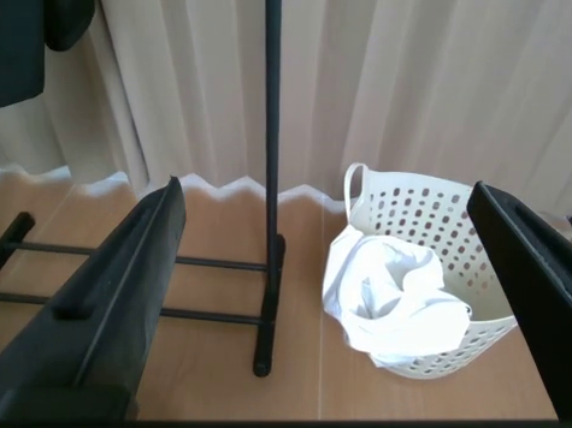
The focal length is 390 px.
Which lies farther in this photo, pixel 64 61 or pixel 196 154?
pixel 196 154

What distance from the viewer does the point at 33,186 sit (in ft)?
4.02

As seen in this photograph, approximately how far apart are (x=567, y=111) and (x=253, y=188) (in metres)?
0.94

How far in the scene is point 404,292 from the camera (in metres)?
0.66

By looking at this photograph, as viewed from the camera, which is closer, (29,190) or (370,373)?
(370,373)

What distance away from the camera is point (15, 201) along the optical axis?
3.878 feet

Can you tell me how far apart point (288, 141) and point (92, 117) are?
0.56m

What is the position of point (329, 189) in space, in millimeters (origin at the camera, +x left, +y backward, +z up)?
(-145, -1284, 81)

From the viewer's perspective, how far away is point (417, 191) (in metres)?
0.92

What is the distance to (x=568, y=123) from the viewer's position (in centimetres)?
103.8

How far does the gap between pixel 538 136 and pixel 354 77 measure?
1.855 feet

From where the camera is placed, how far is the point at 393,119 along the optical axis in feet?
3.55

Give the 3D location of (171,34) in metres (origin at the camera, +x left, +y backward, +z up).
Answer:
(0.278, -0.946, 0.438)

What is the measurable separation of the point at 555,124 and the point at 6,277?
152.8 cm

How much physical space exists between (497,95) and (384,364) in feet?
2.47

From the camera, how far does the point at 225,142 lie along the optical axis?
117.1 cm

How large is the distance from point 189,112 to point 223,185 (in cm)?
27.3

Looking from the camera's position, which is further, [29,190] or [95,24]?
[29,190]

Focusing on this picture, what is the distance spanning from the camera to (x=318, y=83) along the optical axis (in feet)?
3.41

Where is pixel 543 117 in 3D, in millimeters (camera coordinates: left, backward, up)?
(-710, -1034, 267)

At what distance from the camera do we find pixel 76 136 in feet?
3.74
